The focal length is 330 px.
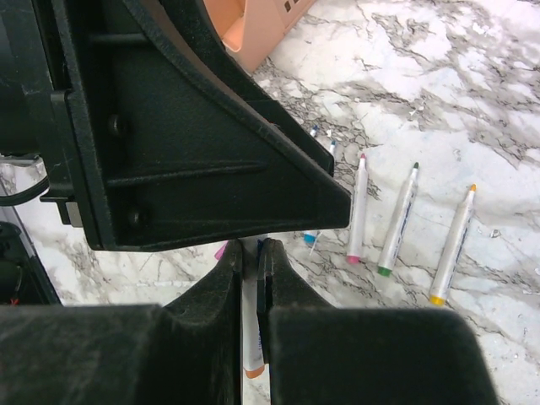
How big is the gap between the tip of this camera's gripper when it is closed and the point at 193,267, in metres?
0.257

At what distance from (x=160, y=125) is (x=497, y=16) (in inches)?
15.04

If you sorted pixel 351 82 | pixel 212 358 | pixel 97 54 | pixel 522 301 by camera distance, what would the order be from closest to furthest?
1. pixel 212 358
2. pixel 97 54
3. pixel 522 301
4. pixel 351 82

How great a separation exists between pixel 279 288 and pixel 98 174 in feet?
0.203

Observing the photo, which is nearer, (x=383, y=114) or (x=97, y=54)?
(x=97, y=54)

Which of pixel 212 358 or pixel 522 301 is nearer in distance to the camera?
pixel 212 358

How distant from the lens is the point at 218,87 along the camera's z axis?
0.098m

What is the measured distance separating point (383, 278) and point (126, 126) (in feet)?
0.888

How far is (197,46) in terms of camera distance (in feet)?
0.463

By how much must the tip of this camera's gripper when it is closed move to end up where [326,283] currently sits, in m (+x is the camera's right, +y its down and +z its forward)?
(0.061, 0.059, 0.177)

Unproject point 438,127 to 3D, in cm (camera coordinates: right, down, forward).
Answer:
(16.4, -7.5, 32.4)

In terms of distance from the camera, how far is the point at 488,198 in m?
0.293

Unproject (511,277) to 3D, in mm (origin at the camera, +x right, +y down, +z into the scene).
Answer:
(200, 61, 273)

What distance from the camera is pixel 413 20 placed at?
361 millimetres

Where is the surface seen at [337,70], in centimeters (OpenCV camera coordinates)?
(7.6, -15.3, 38.0)

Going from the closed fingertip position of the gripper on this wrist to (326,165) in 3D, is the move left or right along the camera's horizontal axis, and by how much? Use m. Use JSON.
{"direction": "right", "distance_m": 0.033}

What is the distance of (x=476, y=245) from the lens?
288mm

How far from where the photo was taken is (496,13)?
33.1 centimetres

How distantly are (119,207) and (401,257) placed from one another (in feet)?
0.881

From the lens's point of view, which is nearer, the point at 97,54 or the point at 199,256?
the point at 97,54

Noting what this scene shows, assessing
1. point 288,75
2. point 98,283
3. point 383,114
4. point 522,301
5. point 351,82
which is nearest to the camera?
point 522,301

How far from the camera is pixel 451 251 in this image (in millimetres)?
284

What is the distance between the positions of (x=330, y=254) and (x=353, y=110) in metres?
0.158

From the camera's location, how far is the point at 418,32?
35.6cm

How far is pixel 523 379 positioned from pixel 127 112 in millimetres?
328

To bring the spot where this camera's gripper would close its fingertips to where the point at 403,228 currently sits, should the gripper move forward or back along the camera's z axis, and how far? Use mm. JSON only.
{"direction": "forward", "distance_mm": 160}

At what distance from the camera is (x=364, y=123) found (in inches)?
13.89
